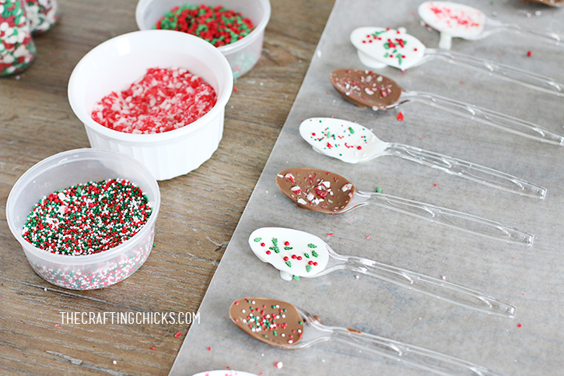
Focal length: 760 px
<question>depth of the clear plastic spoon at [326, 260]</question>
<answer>39.6 cm.</answer>
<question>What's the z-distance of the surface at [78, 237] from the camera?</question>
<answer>39.2 cm.</answer>
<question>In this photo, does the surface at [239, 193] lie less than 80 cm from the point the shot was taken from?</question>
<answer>Yes.</answer>
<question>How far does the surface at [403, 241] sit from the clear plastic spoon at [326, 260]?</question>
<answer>4.5 cm.</answer>
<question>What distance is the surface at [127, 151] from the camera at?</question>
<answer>41.3 cm.</answer>
